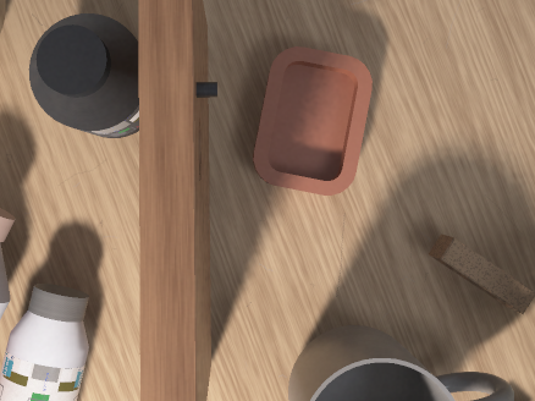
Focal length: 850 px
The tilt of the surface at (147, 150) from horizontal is 0°.
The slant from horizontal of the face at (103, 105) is 60°.
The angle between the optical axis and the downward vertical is 3°.
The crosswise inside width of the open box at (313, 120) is 41 mm.
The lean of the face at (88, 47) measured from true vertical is 90°.
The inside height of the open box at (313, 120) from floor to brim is 15 mm.
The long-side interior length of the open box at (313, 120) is 62 mm.
